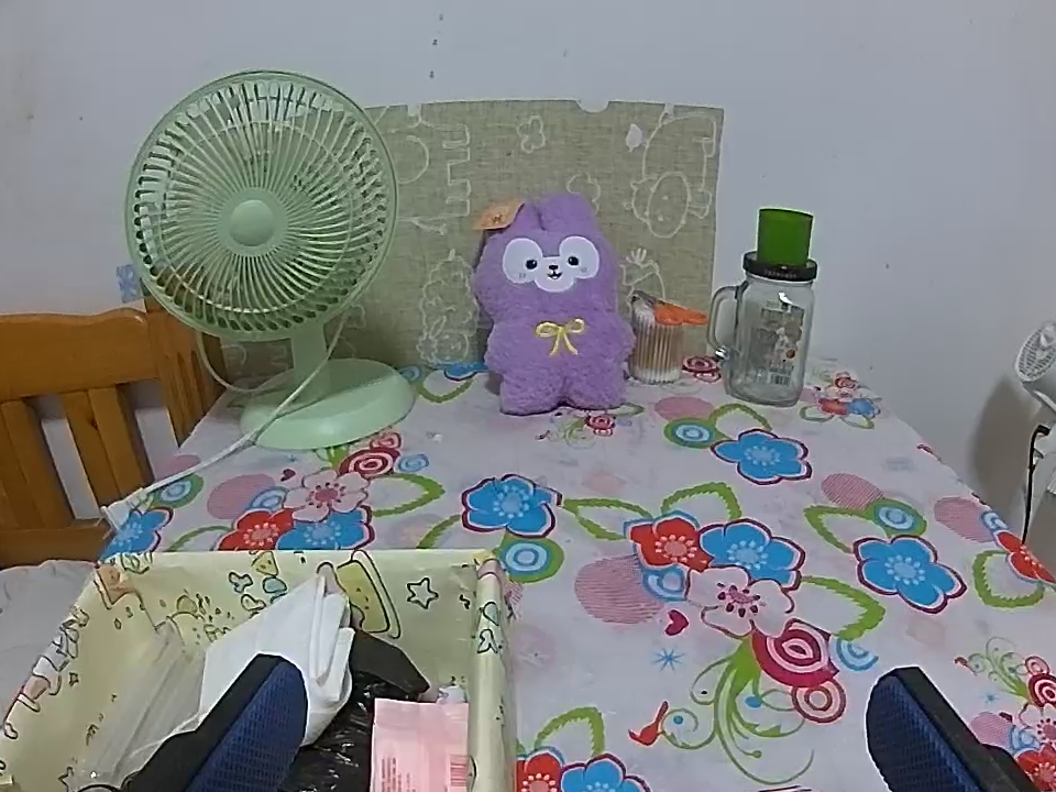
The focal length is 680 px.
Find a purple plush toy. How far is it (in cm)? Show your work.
Position in the image: (549, 317)
Endpoints: (490, 318), (619, 294)
Apparent span = √((619 - 490)² + (318 - 294)²) = 131 px
Real span ≈ 12.3 cm
Distance = focal length × real span / apparent span = 680 × 12.3 / 131 = 63.8 cm
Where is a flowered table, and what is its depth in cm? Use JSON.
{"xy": [796, 691], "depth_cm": 34.0}
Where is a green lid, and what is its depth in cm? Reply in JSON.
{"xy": [784, 235], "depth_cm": 57.8}
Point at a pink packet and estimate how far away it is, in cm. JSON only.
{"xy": [417, 779], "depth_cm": 23.0}
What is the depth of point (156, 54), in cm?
50.9
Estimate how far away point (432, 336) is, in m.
0.725
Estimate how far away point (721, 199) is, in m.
0.686
